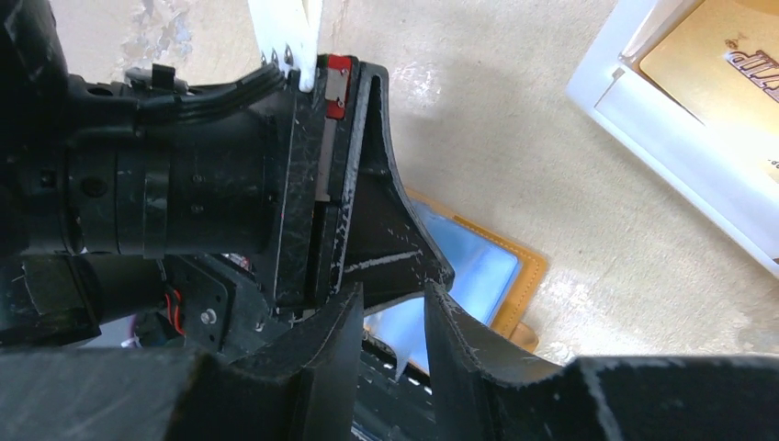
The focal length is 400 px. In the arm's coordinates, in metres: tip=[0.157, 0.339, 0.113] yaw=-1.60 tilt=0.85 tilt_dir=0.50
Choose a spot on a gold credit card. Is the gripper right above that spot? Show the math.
Gold credit card: at (712, 63)
Going straight down, the gripper lands at: (471, 258)
Gap right in the image ≈ 0.102 m
Gap up in the image ≈ 0.093 m
Image right, in the arm's axes = (cos(yaw), sin(yaw)) = (cos(-1.60), sin(-1.60)) = (-0.029, -1.000)
Image up, in the arm's axes = (-sin(yaw), cos(yaw)) = (1.000, -0.029)
Move = gap right · image right + gap up · image up = 0.102 · (-0.029, -1.000) + 0.093 · (1.000, -0.029) = (0.090, -0.105) m
Goal = tip + move = (0.157, 0.339) + (0.090, -0.105) = (0.247, 0.234) m
Length of the move = √(0.090² + (-0.105)²) = 0.138 m
Lined up (within 0.02 m)? 0.138 ≥ 0.02, so no
